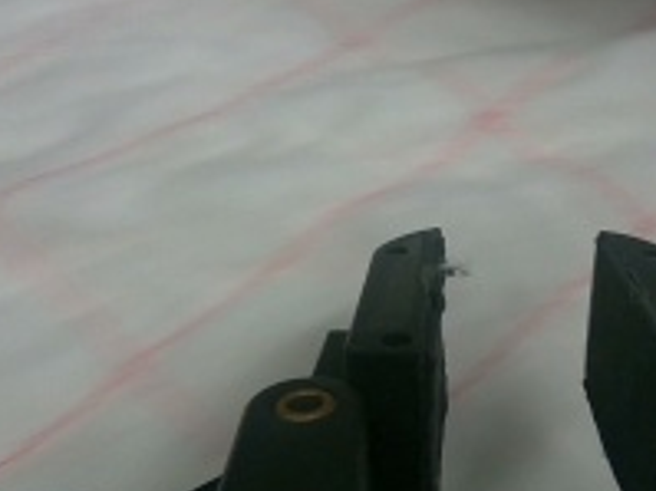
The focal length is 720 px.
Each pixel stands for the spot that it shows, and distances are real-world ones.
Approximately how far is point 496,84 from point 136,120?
85mm

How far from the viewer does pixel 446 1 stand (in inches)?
7.53

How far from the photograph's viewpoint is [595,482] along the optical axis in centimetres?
12.1

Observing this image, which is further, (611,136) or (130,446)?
(611,136)

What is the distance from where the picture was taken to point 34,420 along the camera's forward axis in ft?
0.448

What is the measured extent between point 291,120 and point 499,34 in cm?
6.0

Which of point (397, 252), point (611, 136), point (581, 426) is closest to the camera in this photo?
point (397, 252)

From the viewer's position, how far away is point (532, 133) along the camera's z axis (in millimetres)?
165

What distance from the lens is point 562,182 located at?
0.157 meters

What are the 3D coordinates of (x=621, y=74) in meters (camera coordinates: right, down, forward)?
(0.075, -0.044, 0.174)

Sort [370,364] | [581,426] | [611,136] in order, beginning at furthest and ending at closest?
[611,136], [581,426], [370,364]

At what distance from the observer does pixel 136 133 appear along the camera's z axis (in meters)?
0.172

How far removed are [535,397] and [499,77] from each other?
0.084m

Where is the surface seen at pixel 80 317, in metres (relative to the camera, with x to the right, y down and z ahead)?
(-0.047, 0.014, 0.147)

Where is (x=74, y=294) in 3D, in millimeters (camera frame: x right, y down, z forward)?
(-49, 10, 150)

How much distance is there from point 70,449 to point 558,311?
94mm

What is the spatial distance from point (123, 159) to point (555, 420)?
0.108 meters

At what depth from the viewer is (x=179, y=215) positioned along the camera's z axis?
0.521 ft

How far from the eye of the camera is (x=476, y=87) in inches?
6.85

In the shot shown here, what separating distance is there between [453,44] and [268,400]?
0.133 m

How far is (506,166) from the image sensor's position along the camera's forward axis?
160 mm

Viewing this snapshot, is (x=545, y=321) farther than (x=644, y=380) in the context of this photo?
Yes

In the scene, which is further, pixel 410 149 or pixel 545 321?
pixel 410 149
